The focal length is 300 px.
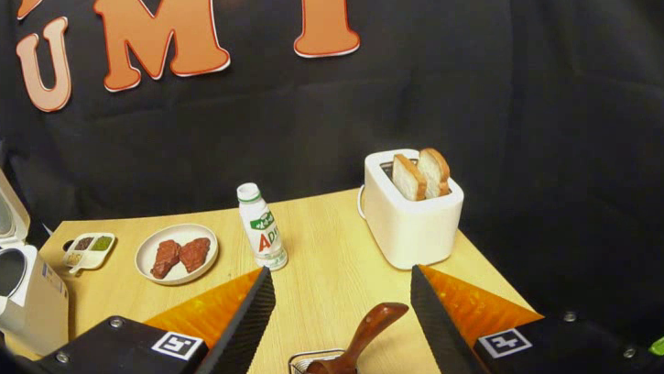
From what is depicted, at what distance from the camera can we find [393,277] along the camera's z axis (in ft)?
1.616

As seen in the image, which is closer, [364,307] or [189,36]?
[364,307]

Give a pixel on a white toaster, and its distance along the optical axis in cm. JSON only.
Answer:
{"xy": [410, 218], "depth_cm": 43.2}

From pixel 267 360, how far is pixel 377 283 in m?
0.239

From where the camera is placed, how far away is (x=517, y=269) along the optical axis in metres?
0.822

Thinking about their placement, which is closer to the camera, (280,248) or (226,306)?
(226,306)

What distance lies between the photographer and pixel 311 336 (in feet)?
1.304

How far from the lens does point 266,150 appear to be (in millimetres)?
771

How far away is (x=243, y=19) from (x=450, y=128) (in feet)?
2.182

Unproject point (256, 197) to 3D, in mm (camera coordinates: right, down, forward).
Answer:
(-123, 22, 471)

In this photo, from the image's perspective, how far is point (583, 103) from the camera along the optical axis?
0.492 metres

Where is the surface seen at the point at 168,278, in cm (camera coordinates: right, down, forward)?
(-33.3, 22.8, 51.5)

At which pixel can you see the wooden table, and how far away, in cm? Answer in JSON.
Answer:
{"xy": [329, 237], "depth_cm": 61.7}

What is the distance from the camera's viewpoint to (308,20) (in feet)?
1.943

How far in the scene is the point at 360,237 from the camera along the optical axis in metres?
0.606

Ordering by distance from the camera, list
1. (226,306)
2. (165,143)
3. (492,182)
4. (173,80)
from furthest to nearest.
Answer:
(492,182)
(165,143)
(173,80)
(226,306)

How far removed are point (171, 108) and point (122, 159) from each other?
9.83 inches

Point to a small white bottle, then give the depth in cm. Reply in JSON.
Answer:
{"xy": [263, 227], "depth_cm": 48.2}

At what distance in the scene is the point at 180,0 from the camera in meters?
0.487

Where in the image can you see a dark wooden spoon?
(352, 352)

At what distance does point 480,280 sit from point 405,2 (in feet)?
2.417

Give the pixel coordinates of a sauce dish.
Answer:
[88,251]
